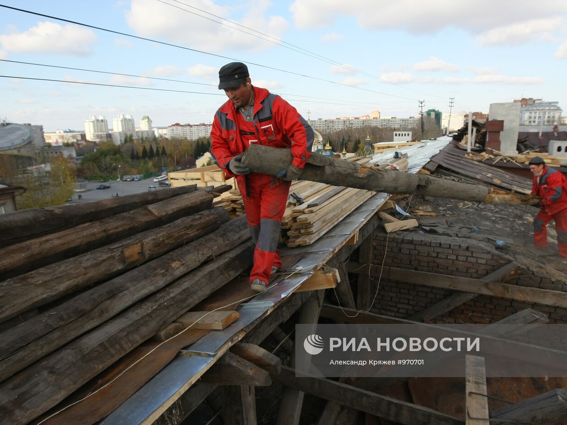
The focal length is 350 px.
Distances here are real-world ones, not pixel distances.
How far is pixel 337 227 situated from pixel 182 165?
69.1 metres

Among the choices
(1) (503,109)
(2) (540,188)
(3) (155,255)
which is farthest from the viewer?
(1) (503,109)

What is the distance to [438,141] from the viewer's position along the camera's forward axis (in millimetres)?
19199

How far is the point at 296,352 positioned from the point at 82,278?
94.2 inches

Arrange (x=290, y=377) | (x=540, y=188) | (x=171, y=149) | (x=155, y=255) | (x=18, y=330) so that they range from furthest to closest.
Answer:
(x=171, y=149), (x=540, y=188), (x=290, y=377), (x=155, y=255), (x=18, y=330)

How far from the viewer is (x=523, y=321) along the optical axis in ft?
13.4

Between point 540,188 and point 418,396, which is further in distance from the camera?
point 540,188

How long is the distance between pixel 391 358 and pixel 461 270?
1.81m

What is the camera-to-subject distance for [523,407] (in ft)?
9.25

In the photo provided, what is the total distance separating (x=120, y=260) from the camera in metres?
2.37

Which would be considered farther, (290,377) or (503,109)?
(503,109)

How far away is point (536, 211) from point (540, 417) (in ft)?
20.8

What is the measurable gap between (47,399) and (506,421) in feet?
11.0

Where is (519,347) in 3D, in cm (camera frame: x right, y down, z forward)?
(286, 164, 417)

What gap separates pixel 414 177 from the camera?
409cm

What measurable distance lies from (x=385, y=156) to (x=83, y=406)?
11.2m

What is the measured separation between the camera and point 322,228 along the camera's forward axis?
3.90m

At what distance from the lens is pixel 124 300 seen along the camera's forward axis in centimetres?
216

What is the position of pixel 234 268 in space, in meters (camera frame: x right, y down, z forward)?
(-0.41, 0.47, 2.98)

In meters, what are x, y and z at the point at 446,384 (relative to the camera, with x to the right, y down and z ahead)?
(2.30, 2.42, 4.87)

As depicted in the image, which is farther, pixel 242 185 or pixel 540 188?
pixel 540 188

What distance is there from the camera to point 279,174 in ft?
8.99

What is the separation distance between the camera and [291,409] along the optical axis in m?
3.58
